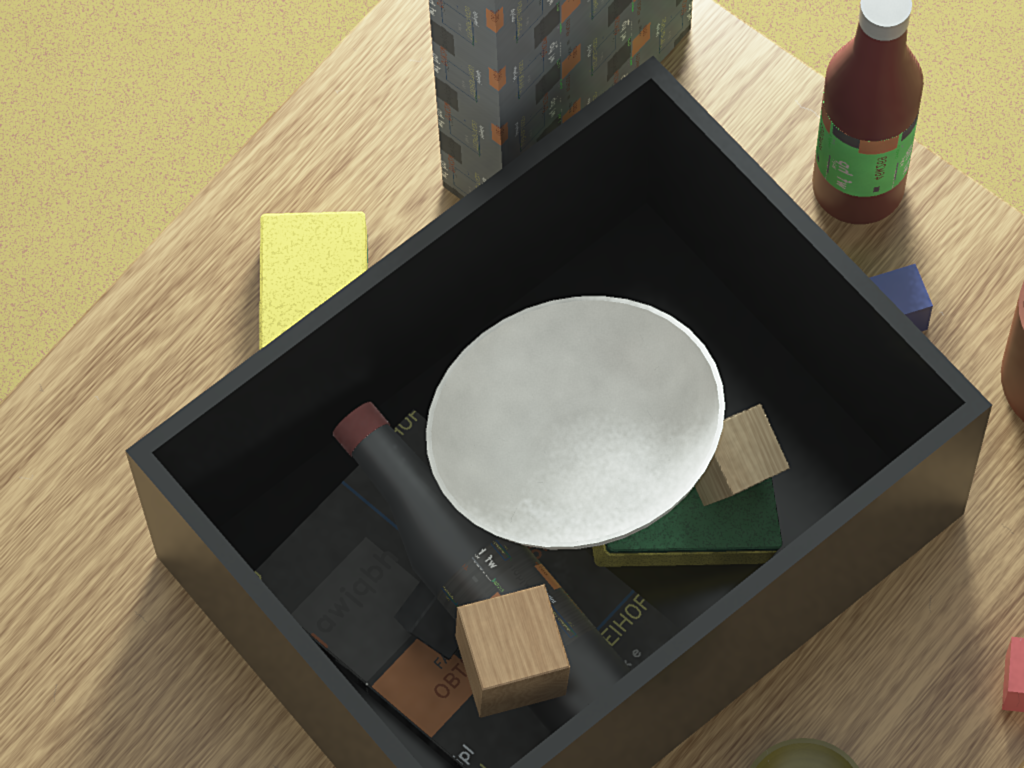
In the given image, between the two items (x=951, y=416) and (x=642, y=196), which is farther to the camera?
(x=642, y=196)

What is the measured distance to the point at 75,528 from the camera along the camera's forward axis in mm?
2251

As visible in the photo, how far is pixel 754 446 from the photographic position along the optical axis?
2.174 meters

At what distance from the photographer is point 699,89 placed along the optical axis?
236.8 centimetres

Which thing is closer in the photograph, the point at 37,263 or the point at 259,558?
the point at 259,558

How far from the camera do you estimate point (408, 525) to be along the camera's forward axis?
2127mm

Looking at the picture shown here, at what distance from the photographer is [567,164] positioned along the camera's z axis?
2.191 metres

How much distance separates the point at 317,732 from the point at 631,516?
0.758 feet

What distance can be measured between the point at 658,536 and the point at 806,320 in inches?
6.49

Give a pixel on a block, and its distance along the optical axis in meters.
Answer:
(512, 651), 2.036 meters

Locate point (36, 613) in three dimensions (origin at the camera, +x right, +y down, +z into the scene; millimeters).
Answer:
(-292, 141, 2229)

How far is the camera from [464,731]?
2172 mm

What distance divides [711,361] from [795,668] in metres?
0.212

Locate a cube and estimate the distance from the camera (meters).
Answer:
(741,456), 2.170 meters

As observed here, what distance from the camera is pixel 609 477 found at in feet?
7.017

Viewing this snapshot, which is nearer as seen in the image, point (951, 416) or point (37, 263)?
point (951, 416)

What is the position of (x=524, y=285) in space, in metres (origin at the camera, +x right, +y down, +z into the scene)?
(0.008, -0.062, 2.293)

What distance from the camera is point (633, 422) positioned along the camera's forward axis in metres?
2.158

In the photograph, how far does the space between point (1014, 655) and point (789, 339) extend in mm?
250
